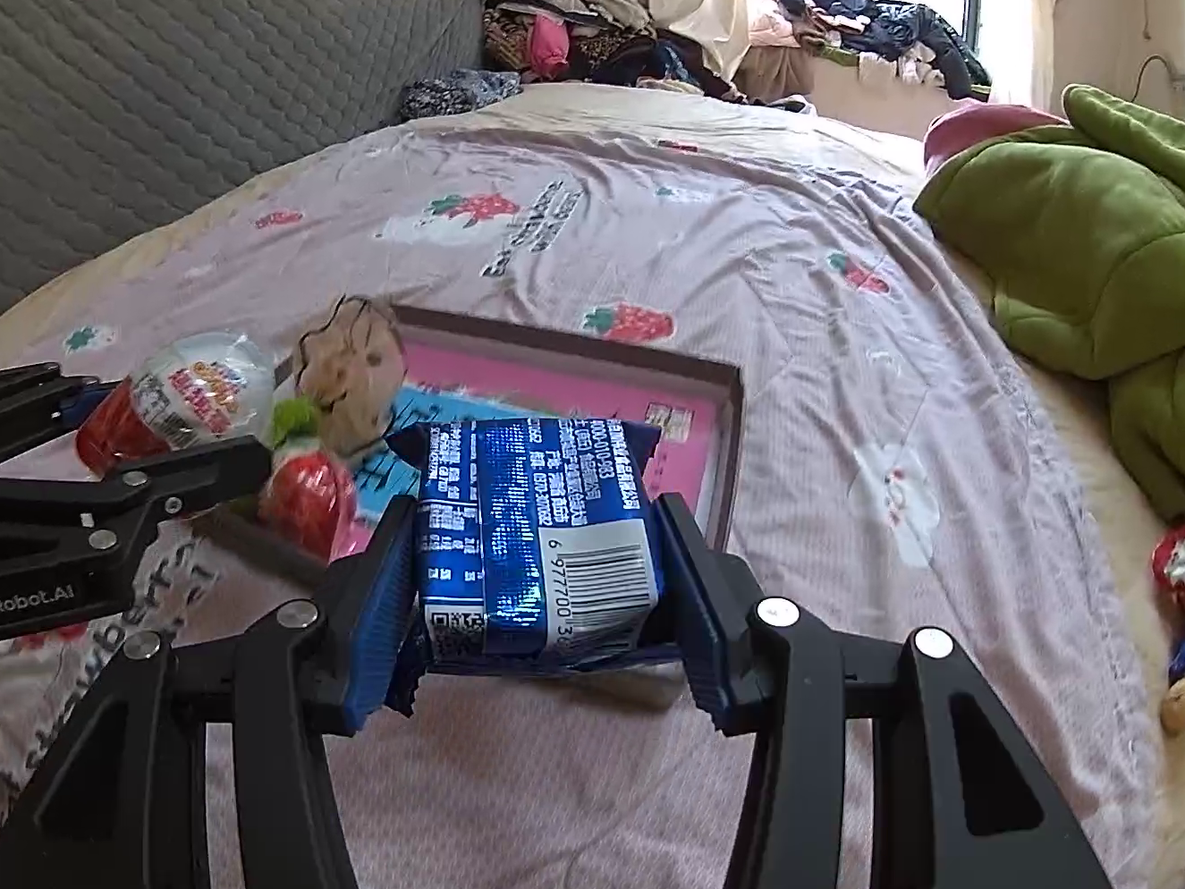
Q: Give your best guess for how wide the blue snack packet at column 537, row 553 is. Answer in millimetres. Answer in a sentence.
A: That'd be about 45 millimeters.
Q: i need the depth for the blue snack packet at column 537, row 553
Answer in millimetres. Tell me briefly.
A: Maybe 99 millimeters.
